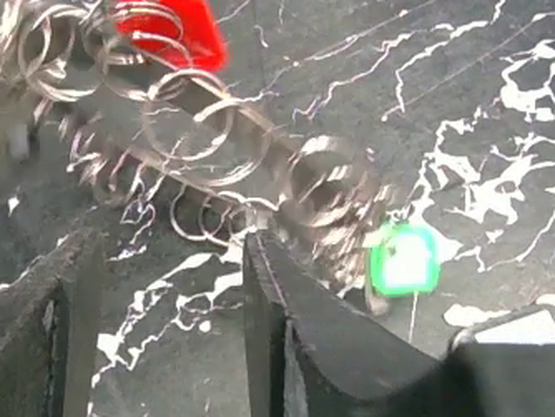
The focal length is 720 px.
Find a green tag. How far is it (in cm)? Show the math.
Position in the image: (404, 258)
Endpoints: (405, 223), (405, 294)
Size in the image = 294 - 223 = 71 px
Physical size ~ 2.9 cm
Distance = focal length * physical size / size in the image = 720 * 2.9 / 71 = 29.4 cm
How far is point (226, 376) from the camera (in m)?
0.272
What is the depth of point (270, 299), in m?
0.104
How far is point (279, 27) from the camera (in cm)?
34.2
